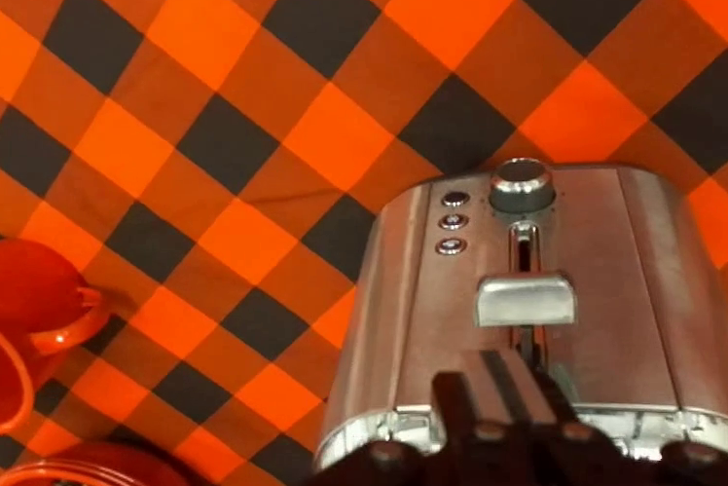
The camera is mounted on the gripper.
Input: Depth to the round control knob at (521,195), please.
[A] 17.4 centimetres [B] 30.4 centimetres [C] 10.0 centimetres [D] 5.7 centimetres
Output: [B]
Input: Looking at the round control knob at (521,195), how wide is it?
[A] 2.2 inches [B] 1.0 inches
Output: [B]
